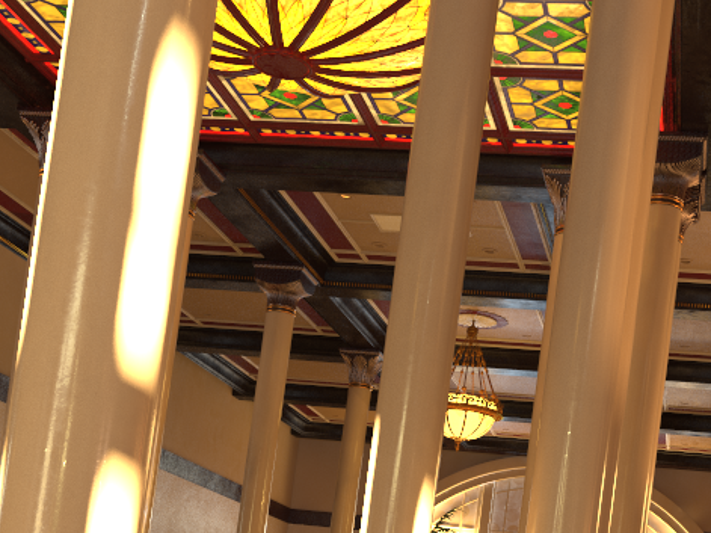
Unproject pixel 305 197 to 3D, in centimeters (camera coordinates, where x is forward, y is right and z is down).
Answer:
(1525, -56, -72)

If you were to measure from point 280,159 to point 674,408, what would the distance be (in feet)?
38.3

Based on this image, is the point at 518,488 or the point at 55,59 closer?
the point at 55,59

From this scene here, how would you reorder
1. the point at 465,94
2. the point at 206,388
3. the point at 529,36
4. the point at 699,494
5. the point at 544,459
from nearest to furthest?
the point at 544,459 < the point at 465,94 < the point at 529,36 < the point at 206,388 < the point at 699,494

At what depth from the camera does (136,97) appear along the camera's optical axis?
332 cm

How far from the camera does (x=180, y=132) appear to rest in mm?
3374

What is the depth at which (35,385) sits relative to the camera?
3.14 meters

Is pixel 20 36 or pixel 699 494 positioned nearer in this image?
pixel 20 36

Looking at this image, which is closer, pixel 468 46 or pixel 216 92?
pixel 468 46

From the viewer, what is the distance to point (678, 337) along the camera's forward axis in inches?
732

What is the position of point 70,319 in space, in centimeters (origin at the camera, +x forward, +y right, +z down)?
(316, -66, 13)

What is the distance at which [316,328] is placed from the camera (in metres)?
20.8

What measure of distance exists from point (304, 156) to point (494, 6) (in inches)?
266

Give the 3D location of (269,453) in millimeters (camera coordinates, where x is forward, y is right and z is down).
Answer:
(16185, -1051, 2253)

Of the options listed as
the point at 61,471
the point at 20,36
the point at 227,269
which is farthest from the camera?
the point at 227,269

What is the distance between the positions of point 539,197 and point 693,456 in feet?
49.1

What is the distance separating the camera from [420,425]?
6.44 metres

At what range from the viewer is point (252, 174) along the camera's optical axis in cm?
1390

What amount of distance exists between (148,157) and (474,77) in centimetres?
388

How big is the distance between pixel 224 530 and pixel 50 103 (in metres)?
13.6

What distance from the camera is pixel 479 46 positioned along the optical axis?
7.01m

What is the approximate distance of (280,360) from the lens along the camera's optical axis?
16.5 meters

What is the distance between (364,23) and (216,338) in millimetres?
12191
